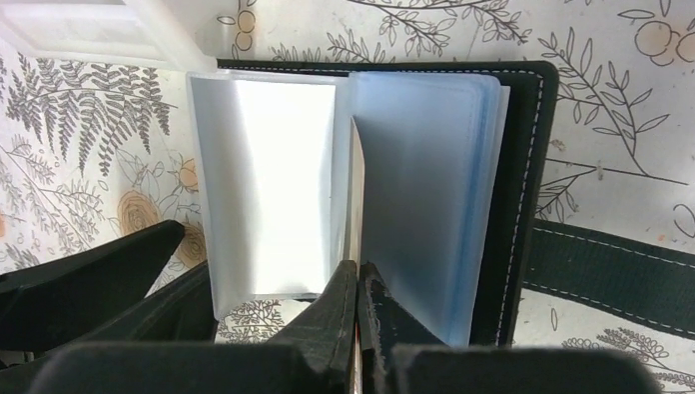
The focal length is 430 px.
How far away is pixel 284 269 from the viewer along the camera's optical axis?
0.19 meters

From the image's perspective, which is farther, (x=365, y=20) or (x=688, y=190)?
(x=365, y=20)

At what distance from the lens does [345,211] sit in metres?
0.16

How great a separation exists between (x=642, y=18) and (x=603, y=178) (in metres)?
0.05

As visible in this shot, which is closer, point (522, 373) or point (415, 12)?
point (522, 373)

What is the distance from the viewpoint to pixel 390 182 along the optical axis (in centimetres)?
14.6

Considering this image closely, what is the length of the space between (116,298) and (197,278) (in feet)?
0.17

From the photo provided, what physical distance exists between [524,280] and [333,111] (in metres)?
0.09

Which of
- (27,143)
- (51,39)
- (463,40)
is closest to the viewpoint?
(463,40)

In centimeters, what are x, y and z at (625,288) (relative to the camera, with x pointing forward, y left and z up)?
(13.6, -9.1, -3.0)

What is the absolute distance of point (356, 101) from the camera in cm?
15.1

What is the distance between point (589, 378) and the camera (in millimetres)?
31

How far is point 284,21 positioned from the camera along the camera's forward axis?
18.0 cm

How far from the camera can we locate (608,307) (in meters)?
0.14

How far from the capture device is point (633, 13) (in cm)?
12.3

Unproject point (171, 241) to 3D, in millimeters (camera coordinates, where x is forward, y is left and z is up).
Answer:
(227, 92, -23)

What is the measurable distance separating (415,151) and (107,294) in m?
0.17

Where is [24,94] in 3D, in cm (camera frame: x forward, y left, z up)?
(28.3, 20.6, 6.5)

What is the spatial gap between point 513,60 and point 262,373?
13.7 cm

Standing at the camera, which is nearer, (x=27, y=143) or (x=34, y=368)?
(x=34, y=368)

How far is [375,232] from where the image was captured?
0.15 metres

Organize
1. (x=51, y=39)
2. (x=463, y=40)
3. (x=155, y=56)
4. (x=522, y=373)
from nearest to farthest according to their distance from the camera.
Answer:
(x=522, y=373)
(x=463, y=40)
(x=155, y=56)
(x=51, y=39)

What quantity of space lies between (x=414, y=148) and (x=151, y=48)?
10.6cm
